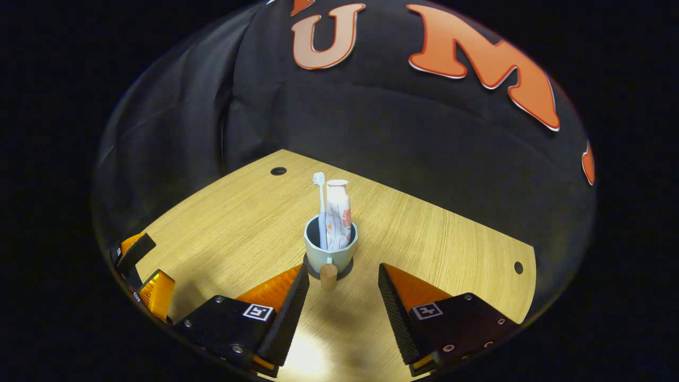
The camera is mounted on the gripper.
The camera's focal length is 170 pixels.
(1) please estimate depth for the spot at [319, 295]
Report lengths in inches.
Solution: 9.1
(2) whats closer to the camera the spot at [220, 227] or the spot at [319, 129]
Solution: spot at [220, 227]
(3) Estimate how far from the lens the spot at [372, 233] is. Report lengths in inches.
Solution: 14.1
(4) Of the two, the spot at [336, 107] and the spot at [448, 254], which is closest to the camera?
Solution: spot at [448, 254]
